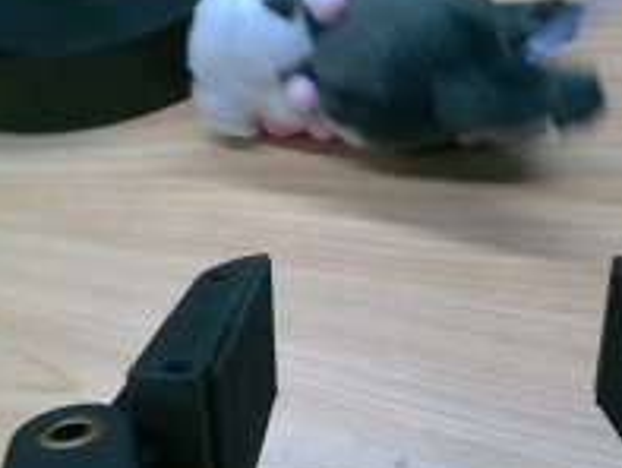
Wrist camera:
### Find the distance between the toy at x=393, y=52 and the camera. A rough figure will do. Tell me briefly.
Roughly 19 centimetres.

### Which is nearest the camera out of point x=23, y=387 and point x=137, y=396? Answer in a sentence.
The nearer one is point x=137, y=396.

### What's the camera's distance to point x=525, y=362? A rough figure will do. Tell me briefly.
Estimated at 16 centimetres.

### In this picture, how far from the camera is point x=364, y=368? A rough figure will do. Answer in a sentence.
Its depth is about 17 centimetres.

